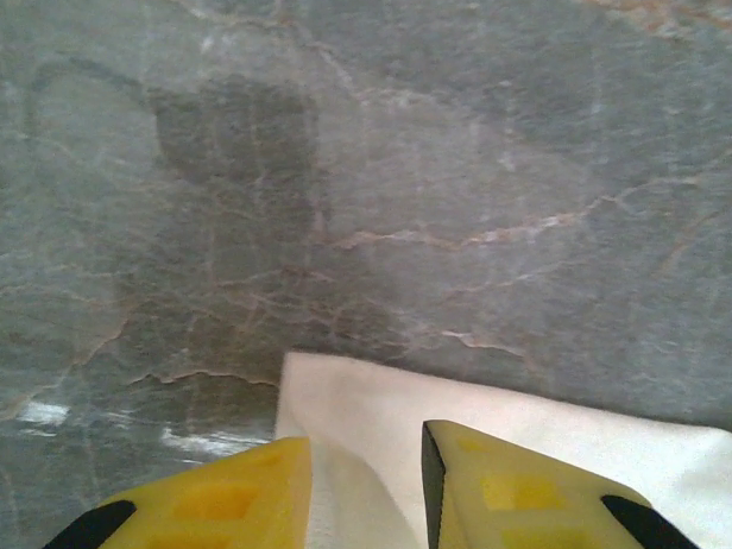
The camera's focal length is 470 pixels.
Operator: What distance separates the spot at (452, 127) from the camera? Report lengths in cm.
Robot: Approximately 9.9 cm.
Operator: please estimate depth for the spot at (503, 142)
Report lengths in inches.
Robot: Somewhere near 4.0 in.
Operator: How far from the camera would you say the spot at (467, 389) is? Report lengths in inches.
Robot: About 4.6 in.
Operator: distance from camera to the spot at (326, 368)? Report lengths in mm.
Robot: Looks like 106 mm.
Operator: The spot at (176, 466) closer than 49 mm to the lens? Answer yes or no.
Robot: no
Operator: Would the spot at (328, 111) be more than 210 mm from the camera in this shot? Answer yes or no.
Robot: no
